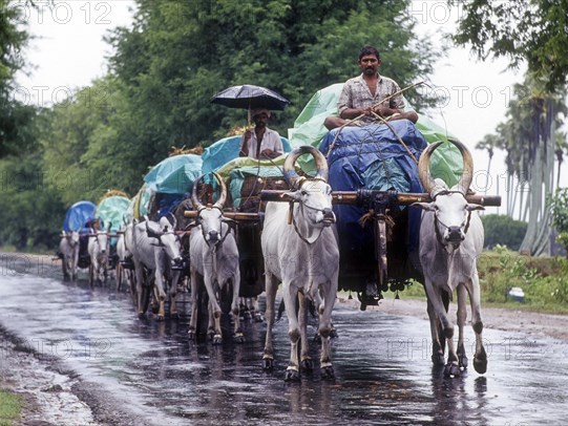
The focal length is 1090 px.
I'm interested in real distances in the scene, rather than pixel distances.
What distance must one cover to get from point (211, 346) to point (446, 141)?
16.6 ft

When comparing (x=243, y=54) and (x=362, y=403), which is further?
(x=243, y=54)

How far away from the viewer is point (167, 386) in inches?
480

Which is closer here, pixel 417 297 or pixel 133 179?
pixel 417 297

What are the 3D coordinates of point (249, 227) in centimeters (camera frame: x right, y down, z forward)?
(-54, 22, 1683)

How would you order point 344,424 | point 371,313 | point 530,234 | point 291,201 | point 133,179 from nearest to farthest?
1. point 344,424
2. point 291,201
3. point 371,313
4. point 133,179
5. point 530,234

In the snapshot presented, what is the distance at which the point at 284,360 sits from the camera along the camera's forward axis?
1426 centimetres

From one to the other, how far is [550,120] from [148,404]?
1843 inches

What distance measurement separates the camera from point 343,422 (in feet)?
32.1

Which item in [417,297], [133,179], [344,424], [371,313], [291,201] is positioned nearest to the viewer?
[344,424]

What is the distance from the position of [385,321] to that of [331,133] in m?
8.65

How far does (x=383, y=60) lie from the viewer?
97.5ft

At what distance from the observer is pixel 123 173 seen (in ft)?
123

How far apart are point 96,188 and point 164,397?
113 feet

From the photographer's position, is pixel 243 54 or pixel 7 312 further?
pixel 243 54

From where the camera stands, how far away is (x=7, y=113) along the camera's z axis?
81.4ft

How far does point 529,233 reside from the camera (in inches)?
2234

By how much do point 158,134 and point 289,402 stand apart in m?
24.8

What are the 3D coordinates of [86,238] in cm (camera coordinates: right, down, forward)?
(-736, 96, 4057)

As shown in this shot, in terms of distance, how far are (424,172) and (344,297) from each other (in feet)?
56.3

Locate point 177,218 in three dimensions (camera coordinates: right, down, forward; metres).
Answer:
(-2.05, 0.11, 21.07)

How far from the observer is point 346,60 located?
30.0 metres

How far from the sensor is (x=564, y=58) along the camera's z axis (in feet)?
37.8
